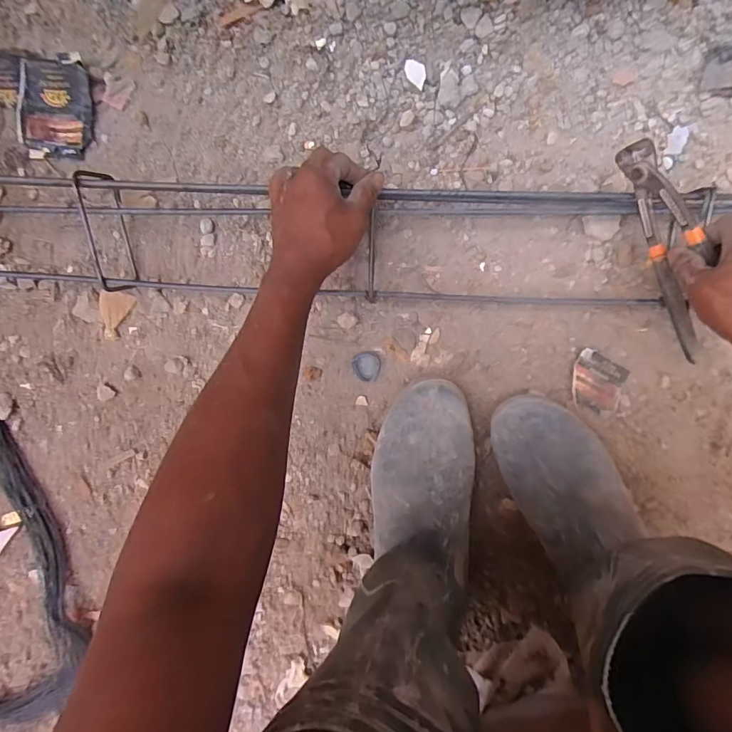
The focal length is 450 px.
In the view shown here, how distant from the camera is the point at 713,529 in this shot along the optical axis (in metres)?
0.512

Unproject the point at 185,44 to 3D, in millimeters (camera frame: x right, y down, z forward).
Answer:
(-195, -348, 484)

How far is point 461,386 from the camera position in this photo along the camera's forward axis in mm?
523

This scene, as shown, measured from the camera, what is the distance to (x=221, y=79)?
48.6 centimetres

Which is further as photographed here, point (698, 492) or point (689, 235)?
point (698, 492)

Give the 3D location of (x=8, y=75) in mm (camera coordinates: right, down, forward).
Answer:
(-372, -303, 466)

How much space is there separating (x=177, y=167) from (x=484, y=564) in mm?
572

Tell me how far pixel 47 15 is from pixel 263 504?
576 millimetres

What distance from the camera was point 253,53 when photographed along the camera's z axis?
484mm

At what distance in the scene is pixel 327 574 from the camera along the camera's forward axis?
1.763 ft

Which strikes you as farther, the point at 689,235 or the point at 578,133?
the point at 578,133

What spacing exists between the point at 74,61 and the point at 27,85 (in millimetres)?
56

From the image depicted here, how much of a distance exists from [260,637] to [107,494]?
0.833 ft

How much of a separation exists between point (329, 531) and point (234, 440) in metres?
0.298

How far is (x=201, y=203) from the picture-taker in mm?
503

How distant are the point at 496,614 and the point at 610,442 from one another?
243 mm

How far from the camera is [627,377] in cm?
50.3

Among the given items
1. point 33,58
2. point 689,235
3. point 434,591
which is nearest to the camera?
point 434,591

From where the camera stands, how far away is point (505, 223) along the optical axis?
499 mm

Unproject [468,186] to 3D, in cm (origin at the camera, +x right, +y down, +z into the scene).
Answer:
(11.4, -20.0, 49.6)

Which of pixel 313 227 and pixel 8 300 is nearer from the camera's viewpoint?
pixel 313 227

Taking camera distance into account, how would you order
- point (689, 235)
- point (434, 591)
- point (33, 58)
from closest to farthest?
1. point (434, 591)
2. point (689, 235)
3. point (33, 58)

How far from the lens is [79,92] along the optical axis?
47.4 cm
